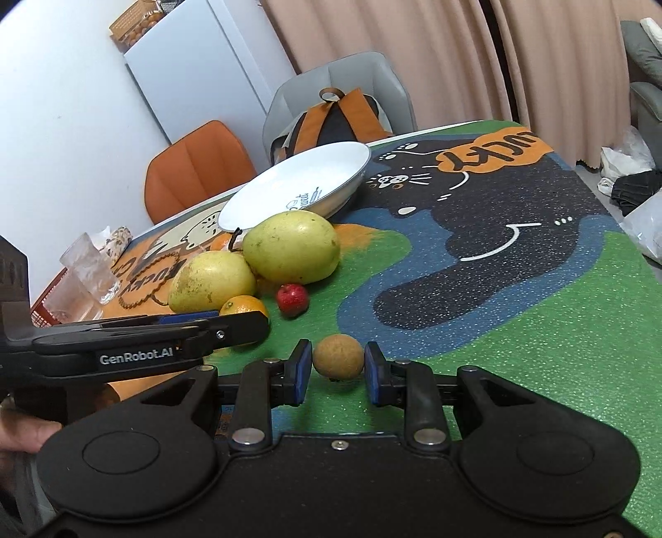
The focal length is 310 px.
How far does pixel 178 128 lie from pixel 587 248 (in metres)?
1.400

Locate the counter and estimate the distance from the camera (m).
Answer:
(517,339), 0.151 m

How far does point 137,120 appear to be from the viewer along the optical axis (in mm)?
994

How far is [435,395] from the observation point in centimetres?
7.5

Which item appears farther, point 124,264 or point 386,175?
point 124,264

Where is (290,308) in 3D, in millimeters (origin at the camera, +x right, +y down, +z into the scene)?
(-37, 27, 228)

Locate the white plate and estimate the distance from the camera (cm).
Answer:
(306, 186), 41.1 cm

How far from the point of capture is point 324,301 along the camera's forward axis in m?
0.238

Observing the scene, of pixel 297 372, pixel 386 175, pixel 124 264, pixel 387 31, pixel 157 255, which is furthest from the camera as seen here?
pixel 387 31

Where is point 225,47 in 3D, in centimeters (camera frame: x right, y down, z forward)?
(-42.5, -83.3, 85.9)

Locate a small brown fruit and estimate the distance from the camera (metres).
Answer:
[338,362], 0.134 metres

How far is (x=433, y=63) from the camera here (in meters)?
1.152

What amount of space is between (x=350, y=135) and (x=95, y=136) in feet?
3.186

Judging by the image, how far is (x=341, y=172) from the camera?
1.273 feet

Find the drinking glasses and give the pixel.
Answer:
(89, 269)

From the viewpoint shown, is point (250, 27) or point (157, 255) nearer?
point (157, 255)

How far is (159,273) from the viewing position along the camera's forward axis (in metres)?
0.430

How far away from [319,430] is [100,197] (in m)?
1.150

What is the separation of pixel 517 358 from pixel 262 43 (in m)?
1.370

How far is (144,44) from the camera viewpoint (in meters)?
0.812

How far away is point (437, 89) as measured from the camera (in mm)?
1237
